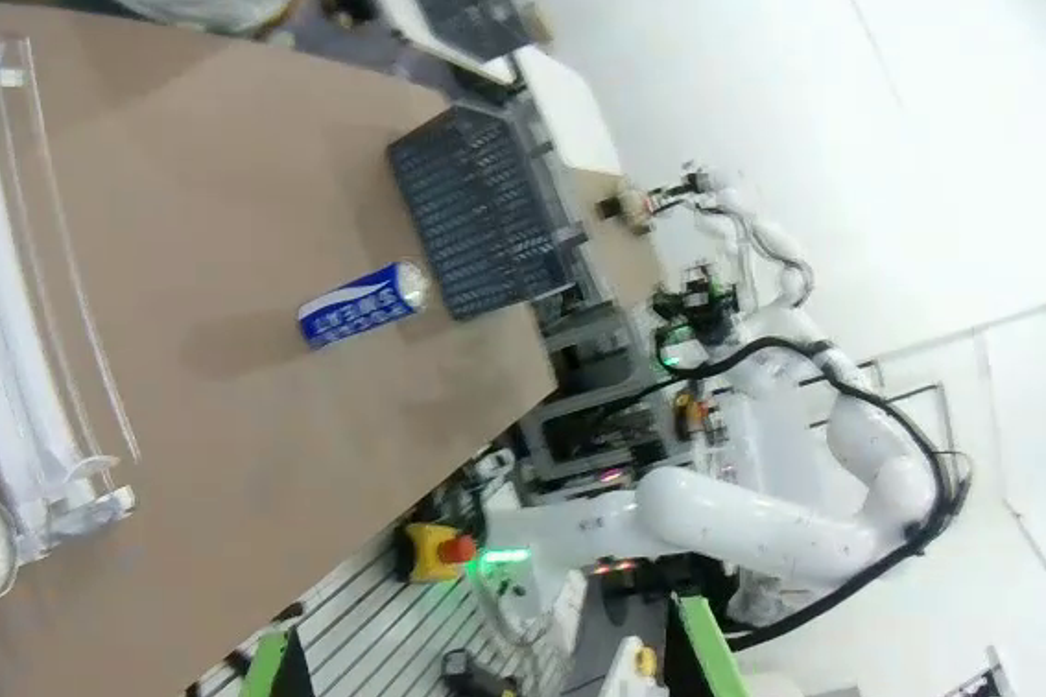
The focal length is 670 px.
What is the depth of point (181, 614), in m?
0.47
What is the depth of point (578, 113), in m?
2.93
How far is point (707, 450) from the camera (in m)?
2.90
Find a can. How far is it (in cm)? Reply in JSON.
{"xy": [390, 294], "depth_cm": 62.2}
